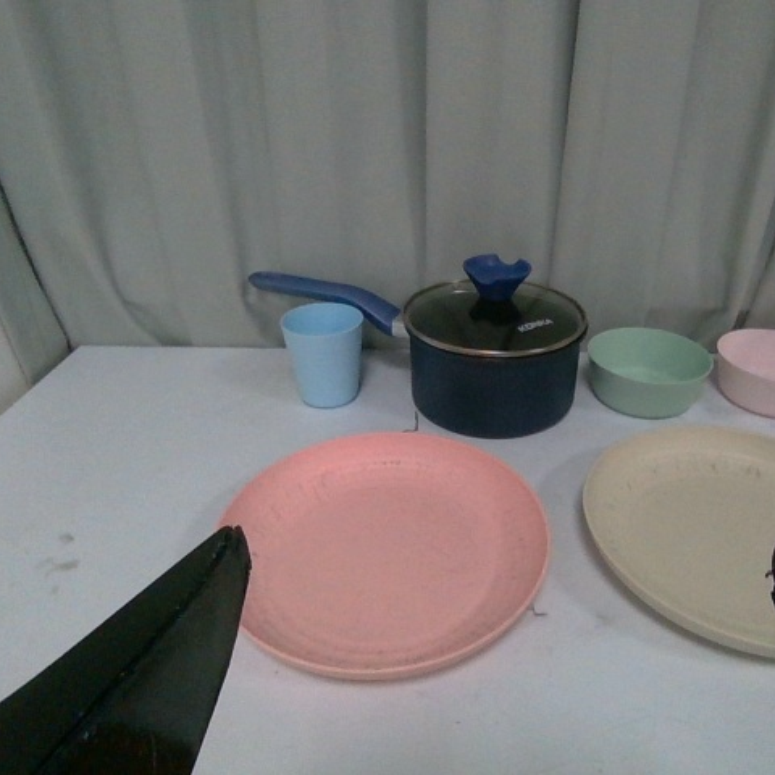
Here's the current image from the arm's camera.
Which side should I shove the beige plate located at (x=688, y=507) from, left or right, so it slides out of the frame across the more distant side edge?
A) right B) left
A
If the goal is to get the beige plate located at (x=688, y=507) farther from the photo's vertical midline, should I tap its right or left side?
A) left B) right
A
